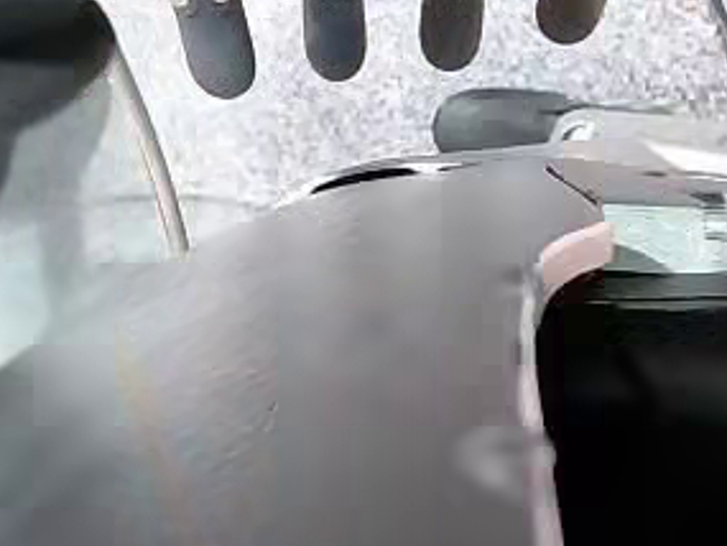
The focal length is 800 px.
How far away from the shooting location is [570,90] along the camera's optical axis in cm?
66.6

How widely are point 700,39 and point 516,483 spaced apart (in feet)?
2.204

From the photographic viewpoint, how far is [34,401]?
0.203ft

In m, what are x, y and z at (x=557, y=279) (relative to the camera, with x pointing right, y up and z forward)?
(0.020, -0.001, 0.082)

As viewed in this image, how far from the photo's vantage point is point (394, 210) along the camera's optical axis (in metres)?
0.101

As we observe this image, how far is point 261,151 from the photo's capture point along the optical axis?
2.369ft

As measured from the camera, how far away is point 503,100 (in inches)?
25.48

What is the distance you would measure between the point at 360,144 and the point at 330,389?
651 millimetres

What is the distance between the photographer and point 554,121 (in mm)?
623

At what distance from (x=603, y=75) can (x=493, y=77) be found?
0.293 ft

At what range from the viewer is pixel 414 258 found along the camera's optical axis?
0.276 ft

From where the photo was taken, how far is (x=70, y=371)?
6.6cm

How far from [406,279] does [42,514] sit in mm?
36

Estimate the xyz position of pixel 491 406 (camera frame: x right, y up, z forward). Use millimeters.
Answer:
(9, -10, 58)

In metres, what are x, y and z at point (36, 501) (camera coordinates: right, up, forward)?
(-0.021, -0.015, 0.054)

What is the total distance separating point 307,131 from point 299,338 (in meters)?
0.657

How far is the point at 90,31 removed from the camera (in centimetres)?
6.4

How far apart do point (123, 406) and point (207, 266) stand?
0.024 metres
